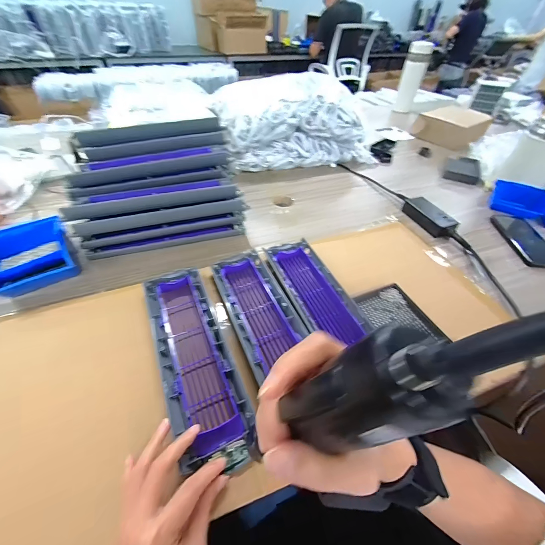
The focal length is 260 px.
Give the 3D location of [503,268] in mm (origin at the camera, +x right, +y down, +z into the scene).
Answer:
(517, -9, 574)

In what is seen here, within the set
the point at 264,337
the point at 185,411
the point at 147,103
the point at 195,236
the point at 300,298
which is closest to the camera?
the point at 185,411

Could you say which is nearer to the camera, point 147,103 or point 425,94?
point 147,103

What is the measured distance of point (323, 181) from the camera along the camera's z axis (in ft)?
2.626

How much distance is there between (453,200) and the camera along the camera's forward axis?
2.359 ft

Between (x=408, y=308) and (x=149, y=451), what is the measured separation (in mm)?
375

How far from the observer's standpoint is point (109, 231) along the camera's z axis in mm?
447

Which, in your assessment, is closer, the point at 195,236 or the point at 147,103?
the point at 195,236

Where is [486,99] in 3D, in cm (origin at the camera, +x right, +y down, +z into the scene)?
(107.2, -86.8, 128.2)

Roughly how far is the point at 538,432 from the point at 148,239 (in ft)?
3.644

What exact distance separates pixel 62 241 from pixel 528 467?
1245 mm

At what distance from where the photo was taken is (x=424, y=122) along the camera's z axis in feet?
3.253

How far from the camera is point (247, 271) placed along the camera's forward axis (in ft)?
1.417

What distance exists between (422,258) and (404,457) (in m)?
0.415

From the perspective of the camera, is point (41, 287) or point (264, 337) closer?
point (264, 337)

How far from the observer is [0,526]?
321 mm

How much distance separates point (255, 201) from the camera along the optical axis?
63.7cm

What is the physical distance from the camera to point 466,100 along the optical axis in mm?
1495

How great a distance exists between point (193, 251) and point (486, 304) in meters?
0.538

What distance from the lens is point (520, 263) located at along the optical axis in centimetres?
53.5

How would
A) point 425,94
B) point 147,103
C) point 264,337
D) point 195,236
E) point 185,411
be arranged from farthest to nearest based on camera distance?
1. point 425,94
2. point 147,103
3. point 195,236
4. point 264,337
5. point 185,411

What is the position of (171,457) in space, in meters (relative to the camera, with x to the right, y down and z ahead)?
(-0.093, 0.171, 0.236)

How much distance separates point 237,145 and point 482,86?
1.394m
